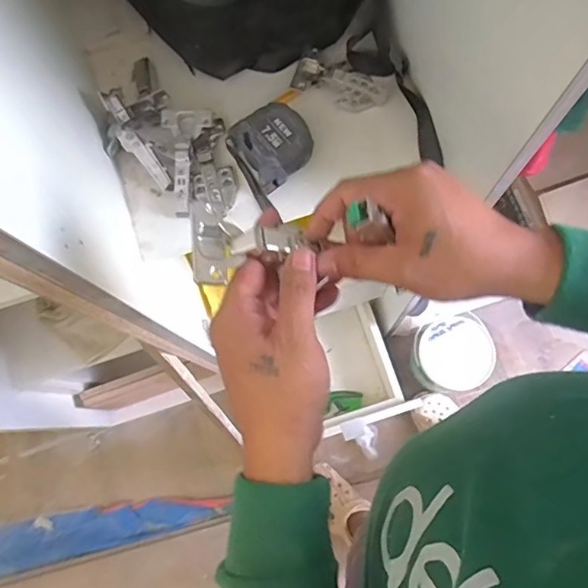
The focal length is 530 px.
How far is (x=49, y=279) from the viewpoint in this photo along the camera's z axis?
391mm

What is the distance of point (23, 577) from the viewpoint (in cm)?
142.1

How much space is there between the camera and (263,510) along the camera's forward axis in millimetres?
308

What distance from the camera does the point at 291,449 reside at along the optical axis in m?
0.310

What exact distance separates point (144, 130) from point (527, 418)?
537 millimetres

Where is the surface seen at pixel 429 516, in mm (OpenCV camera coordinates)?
(80, 131, 315)

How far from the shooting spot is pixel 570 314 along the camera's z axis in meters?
0.334

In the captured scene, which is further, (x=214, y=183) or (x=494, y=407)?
(x=214, y=183)

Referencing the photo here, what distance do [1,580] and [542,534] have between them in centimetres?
160.9

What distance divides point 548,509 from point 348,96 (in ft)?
1.698

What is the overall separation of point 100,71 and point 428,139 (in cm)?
42.0

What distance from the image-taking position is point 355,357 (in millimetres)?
1418

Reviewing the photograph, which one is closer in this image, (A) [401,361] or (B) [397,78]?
(B) [397,78]

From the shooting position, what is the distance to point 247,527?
311mm

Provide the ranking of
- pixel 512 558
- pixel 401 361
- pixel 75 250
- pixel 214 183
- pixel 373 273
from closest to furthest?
pixel 512 558
pixel 373 273
pixel 75 250
pixel 214 183
pixel 401 361

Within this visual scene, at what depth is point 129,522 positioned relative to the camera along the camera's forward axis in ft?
4.693

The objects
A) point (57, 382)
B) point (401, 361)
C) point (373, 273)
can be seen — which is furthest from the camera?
point (401, 361)

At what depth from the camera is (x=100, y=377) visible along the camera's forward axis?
53.61 inches

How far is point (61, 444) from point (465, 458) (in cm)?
141.3

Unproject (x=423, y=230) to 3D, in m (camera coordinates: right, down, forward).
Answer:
(0.078, -0.038, 0.320)

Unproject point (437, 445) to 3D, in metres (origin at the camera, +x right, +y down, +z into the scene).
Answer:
(0.097, 0.102, 0.361)

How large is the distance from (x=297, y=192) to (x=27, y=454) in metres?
1.312

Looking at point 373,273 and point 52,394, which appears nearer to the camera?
point 373,273
